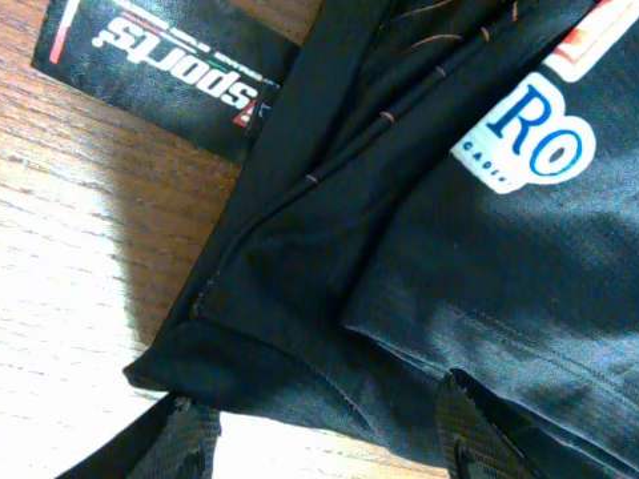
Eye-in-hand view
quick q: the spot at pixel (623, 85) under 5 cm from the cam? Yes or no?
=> No.
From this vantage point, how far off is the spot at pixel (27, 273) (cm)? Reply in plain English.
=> The camera is 9.7 cm from the spot at pixel (27, 273).
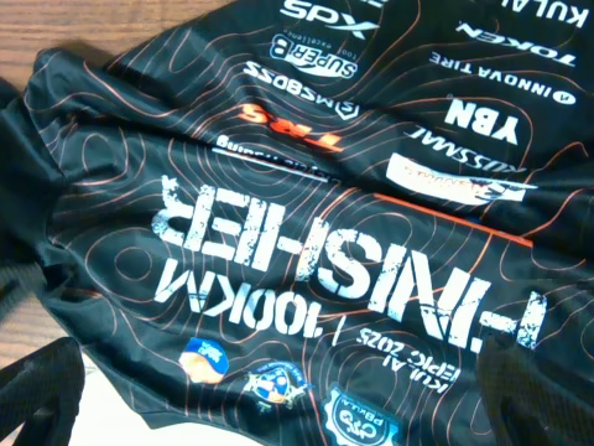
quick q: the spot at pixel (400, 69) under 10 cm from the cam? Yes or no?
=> No.
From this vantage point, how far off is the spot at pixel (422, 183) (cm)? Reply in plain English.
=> The camera is 28.3 cm from the spot at pixel (422, 183).
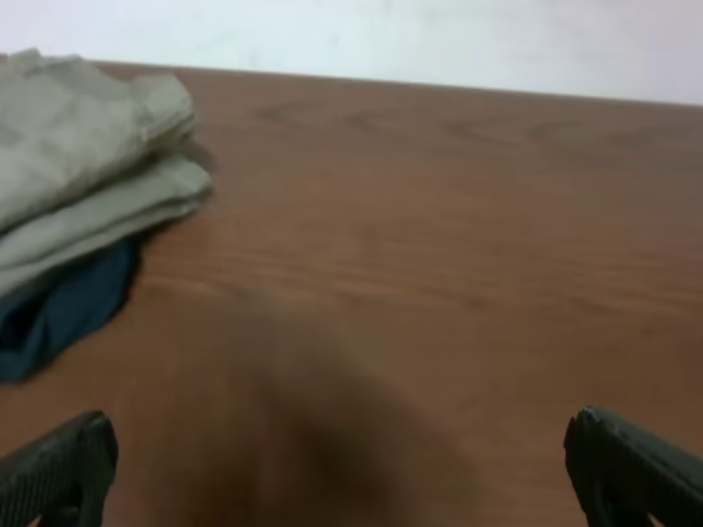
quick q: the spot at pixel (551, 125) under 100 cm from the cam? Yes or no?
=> Yes.
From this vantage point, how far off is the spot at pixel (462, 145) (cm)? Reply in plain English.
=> The camera is 49.0 cm from the spot at pixel (462, 145).
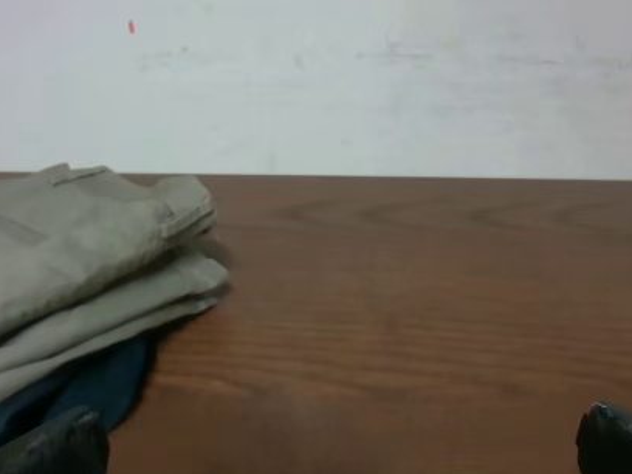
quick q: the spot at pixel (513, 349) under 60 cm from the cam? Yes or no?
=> Yes.
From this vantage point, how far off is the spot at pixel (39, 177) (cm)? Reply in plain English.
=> The camera is 44.9 cm from the spot at pixel (39, 177).
